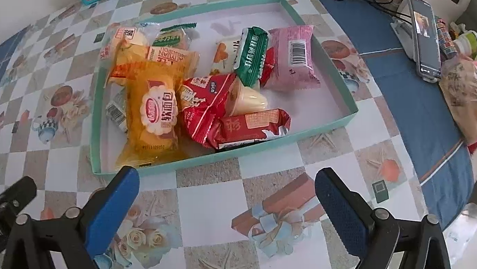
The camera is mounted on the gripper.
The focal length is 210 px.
Which side of the photo is the shallow teal tray at [321, 59] not on, right or left?
Answer:
left
If the shallow teal tray at [321, 59] were pushed directly away from the centre of the photo, which way would it move in the image, right or left?
Answer:
right
